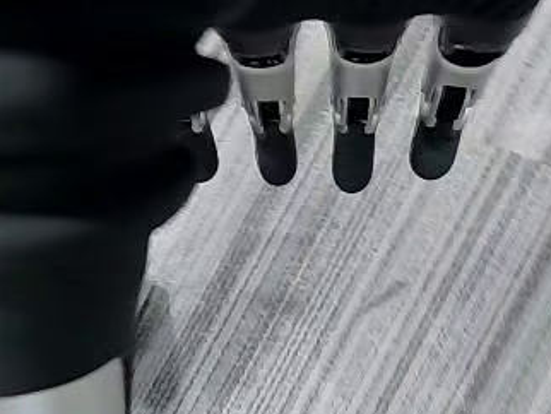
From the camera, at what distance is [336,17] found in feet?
0.279

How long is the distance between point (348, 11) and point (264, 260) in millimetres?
490

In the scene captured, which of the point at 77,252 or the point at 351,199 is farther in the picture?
the point at 351,199

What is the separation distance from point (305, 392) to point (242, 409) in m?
0.067

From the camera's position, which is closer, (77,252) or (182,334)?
(77,252)

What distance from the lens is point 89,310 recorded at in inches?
2.51

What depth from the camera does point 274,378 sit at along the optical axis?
1.695ft

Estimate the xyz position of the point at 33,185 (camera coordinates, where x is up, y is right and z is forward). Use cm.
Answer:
(0.2, -2.3, 5.6)

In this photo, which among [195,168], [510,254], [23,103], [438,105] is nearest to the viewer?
[23,103]

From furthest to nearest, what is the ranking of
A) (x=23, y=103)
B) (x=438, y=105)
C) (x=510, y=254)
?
1. (x=510, y=254)
2. (x=438, y=105)
3. (x=23, y=103)

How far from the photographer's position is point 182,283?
58.3cm

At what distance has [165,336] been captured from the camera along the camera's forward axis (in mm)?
566

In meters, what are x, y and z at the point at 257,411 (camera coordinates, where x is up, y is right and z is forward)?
(-0.200, -0.019, 0.510)

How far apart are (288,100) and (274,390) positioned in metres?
0.408

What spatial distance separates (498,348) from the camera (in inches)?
18.64

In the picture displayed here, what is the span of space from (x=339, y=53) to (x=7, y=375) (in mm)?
102

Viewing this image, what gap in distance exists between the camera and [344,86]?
15.0 cm

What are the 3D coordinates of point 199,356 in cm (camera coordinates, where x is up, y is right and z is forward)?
(-15.4, -8.0, 54.8)

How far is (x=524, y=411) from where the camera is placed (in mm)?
449

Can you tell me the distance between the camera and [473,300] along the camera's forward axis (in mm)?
495

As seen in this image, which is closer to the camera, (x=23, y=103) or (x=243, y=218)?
(x=23, y=103)

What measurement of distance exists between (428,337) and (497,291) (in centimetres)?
7.7

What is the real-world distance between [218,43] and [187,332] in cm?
33.9
